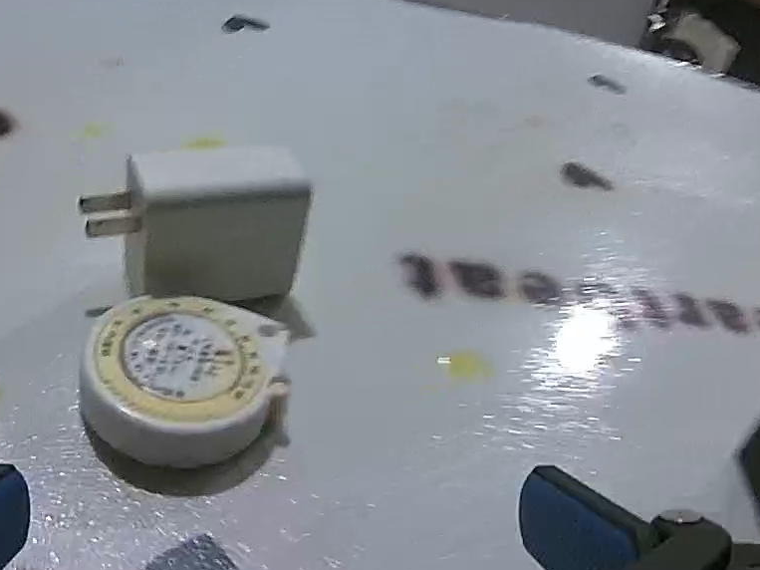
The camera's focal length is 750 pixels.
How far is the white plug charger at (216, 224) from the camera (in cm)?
22.4
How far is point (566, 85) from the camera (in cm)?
45.6
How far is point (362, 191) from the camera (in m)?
0.308
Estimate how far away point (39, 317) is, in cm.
22.3
